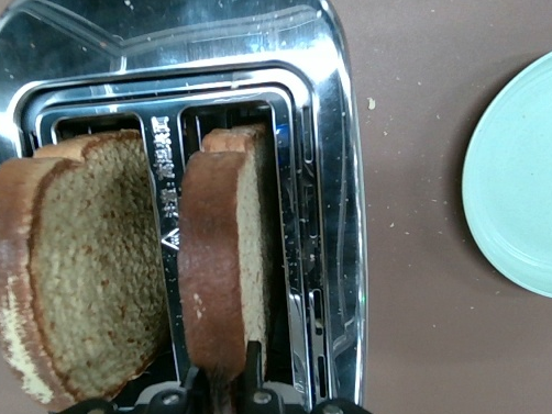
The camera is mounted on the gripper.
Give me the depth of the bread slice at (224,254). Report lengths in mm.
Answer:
127 mm, roughly.
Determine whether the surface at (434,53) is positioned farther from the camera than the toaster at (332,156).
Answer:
Yes
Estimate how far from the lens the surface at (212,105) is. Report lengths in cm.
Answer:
Close to 16.4 cm.
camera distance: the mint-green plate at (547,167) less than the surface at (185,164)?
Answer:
No
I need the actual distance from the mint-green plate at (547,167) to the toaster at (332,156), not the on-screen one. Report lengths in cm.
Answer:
Approximately 25.8 cm.
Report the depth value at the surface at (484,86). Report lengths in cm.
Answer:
Approximately 33.6 cm.
